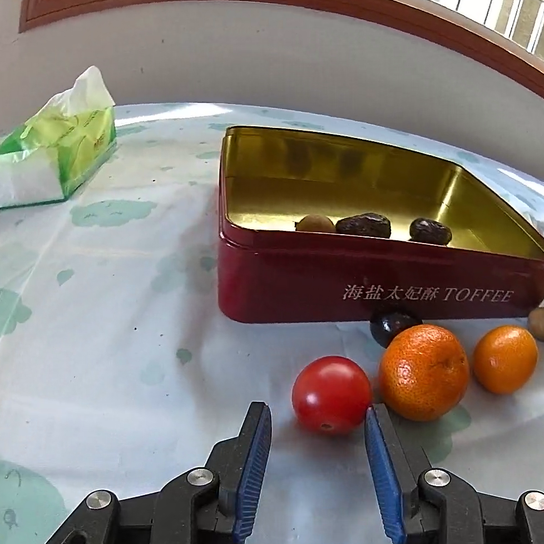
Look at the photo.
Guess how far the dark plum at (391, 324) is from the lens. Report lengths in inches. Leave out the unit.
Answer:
6.4
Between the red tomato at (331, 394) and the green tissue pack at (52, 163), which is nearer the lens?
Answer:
red tomato
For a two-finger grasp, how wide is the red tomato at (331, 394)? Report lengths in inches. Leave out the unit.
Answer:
1.2
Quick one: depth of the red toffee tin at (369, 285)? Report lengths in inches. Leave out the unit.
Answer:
6.5
